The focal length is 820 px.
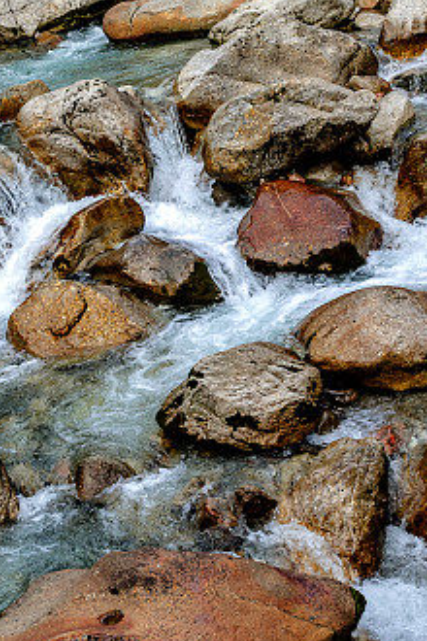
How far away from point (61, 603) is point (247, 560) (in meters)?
0.88

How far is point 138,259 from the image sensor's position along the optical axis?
24.8 ft

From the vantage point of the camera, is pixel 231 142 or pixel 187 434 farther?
pixel 231 142

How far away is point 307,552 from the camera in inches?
183

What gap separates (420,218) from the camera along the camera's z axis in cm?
765

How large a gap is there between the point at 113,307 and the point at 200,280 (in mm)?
821

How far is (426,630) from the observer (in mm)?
4156

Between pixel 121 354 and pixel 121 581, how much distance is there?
10.8 feet

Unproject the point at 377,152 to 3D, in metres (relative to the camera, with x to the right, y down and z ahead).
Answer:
(1.67, -1.70, 8.10)

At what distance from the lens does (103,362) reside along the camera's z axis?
22.4 feet

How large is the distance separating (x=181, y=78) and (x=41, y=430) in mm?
4933

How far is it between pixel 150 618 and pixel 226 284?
14.3 ft

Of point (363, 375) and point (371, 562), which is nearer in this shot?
point (371, 562)

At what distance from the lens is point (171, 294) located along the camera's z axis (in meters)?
7.38

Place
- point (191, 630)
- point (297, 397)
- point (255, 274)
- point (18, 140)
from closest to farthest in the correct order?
point (191, 630) → point (297, 397) → point (255, 274) → point (18, 140)

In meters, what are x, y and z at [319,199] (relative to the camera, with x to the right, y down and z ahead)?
(1.02, -1.16, 7.68)

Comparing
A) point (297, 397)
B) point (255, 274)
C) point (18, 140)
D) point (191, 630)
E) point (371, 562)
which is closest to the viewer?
point (191, 630)

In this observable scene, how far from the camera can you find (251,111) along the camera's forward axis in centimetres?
827

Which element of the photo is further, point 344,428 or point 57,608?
point 344,428

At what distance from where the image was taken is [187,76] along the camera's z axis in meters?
9.33

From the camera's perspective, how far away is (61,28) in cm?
1321

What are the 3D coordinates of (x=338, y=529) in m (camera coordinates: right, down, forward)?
(0.72, 1.18, 4.63)

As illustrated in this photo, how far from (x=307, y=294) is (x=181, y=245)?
1.38 metres
